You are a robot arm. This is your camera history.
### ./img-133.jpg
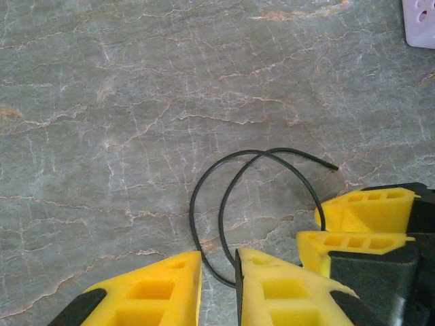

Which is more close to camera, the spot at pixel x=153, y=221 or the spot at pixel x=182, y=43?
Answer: The spot at pixel x=153, y=221.
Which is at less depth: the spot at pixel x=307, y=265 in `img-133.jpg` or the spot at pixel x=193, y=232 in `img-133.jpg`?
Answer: The spot at pixel x=307, y=265 in `img-133.jpg`.
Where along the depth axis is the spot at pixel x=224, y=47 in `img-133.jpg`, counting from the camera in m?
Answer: Roughly 0.231 meters.
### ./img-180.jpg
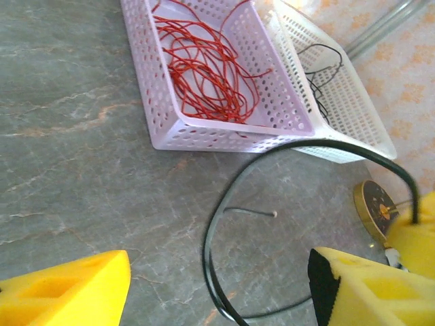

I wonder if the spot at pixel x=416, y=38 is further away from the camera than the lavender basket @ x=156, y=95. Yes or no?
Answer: Yes.
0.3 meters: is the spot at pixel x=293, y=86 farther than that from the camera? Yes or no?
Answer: Yes.
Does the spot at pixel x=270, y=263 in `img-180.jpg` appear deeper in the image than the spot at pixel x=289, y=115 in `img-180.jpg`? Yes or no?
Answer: No.
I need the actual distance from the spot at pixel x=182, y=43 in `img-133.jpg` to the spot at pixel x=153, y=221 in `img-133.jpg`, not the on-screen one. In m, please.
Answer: Roughly 0.150 meters.
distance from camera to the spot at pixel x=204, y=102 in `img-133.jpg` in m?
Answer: Roughly 0.219 meters.
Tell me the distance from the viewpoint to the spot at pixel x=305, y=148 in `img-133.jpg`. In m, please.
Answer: Roughly 0.219 meters.
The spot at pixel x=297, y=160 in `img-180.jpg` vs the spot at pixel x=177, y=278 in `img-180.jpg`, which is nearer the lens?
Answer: The spot at pixel x=177, y=278 in `img-180.jpg`.
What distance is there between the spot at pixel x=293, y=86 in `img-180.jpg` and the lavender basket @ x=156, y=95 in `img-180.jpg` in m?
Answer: Roughly 0.253 meters.
